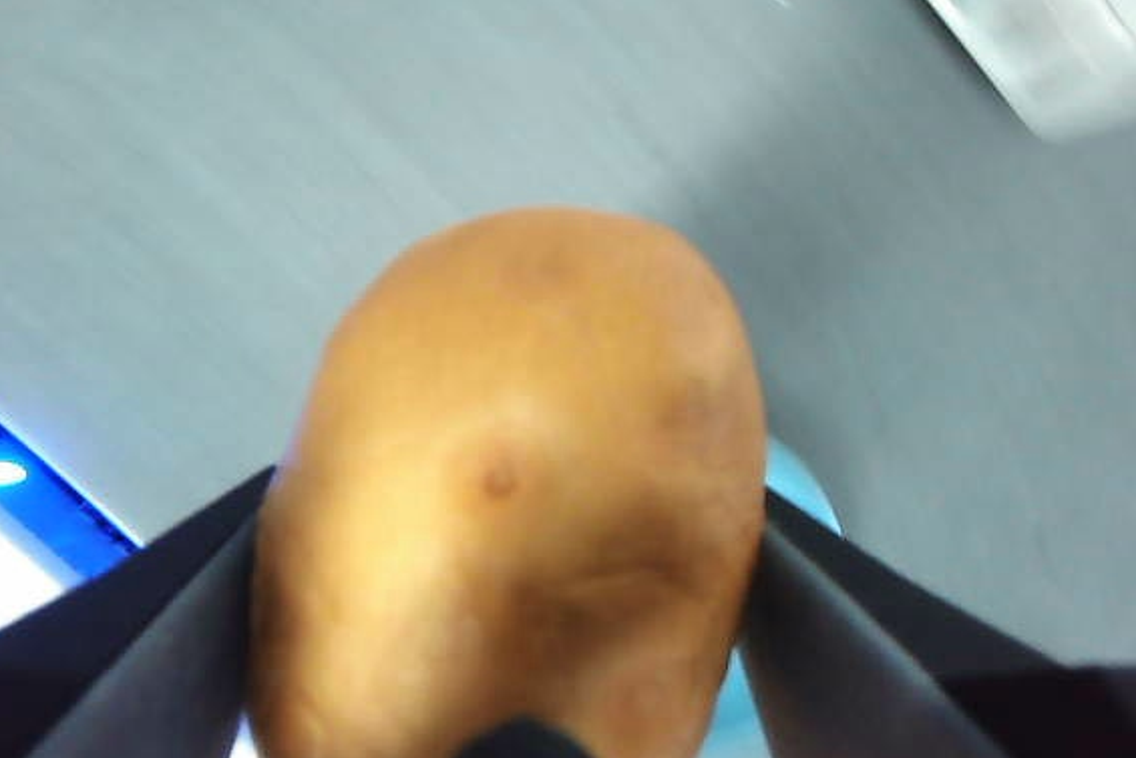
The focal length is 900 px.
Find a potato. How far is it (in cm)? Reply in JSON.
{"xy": [509, 521], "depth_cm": 8.3}
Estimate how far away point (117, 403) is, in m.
0.34
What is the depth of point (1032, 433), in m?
0.41
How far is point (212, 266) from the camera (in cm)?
35.1
